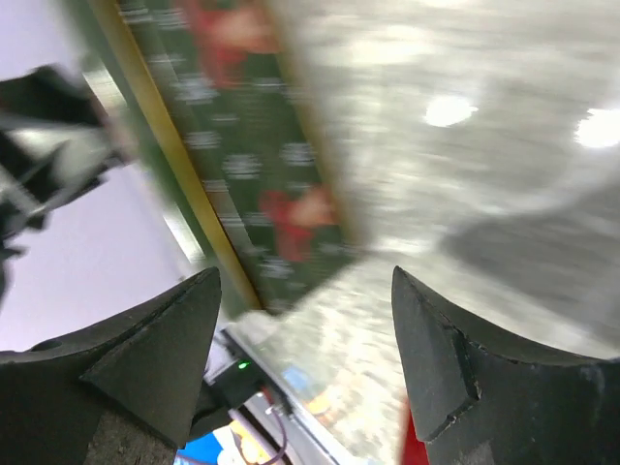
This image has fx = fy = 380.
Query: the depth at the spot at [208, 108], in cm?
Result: Looking through the camera, the spot at [208, 108] is about 14.9 cm away.
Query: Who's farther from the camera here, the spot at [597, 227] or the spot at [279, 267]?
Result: In this photo, of the spot at [597, 227] and the spot at [279, 267], the more distant one is the spot at [279, 267].
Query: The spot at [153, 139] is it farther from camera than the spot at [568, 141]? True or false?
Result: true
